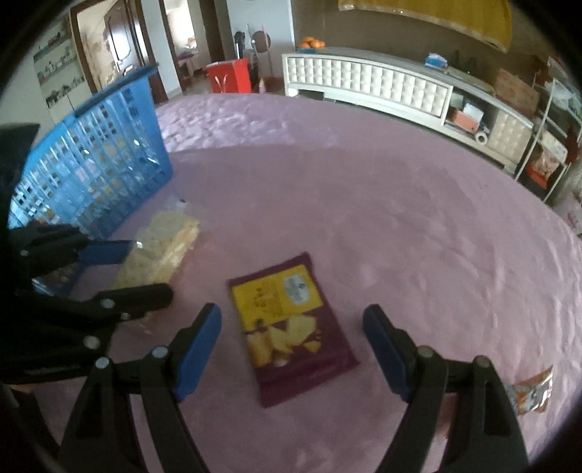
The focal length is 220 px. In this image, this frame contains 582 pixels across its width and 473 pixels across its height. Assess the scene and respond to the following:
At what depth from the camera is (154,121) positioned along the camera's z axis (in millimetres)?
146

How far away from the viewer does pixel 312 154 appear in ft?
0.72

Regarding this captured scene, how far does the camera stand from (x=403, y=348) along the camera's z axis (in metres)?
0.07

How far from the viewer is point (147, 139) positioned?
0.492ft

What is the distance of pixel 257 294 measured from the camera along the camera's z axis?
0.466ft

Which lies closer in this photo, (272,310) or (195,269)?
(272,310)

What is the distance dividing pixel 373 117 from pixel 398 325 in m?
0.28

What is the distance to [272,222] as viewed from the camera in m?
0.17

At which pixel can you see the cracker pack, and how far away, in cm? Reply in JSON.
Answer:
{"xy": [163, 251], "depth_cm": 13.8}

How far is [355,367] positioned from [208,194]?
0.19 metres

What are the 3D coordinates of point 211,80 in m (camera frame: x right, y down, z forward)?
(-0.689, -1.433, 1.429)

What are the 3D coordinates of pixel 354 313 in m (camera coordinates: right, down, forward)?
(0.038, 0.041, 0.129)

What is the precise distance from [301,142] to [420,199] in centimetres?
14.5

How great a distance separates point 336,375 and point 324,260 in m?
0.08

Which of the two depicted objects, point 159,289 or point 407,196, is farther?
point 407,196

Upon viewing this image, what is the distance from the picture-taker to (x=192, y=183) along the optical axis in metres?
0.21

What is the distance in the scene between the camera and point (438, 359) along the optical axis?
0.06 metres

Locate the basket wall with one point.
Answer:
(98, 171)

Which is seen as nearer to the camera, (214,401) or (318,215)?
(214,401)
